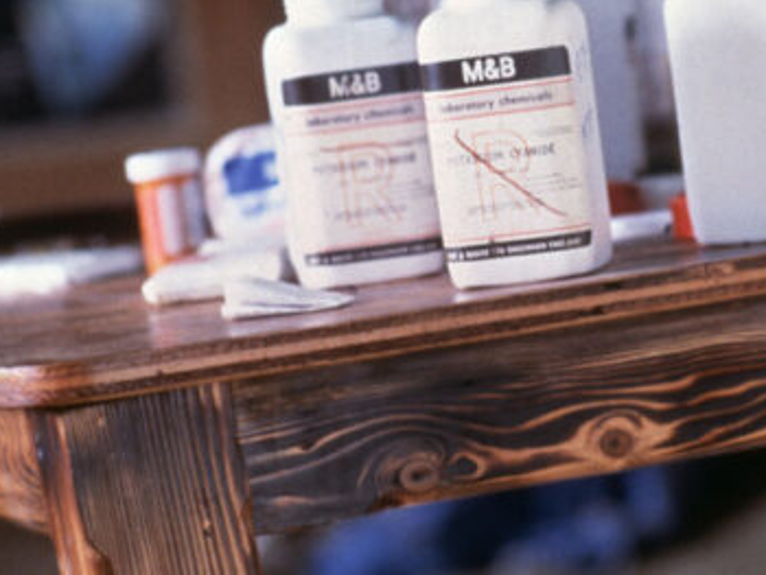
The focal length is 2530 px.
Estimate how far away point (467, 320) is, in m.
1.13
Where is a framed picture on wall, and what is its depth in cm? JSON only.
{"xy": [44, 29], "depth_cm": 300.0}
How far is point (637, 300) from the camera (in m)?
1.14
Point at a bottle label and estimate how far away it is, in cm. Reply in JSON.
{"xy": [508, 154], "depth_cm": 115.8}
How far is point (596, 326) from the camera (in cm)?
114.6
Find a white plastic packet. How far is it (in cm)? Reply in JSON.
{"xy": [209, 276], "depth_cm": 130.7}
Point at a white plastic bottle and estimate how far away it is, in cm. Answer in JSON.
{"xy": [513, 123], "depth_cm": 115.6}
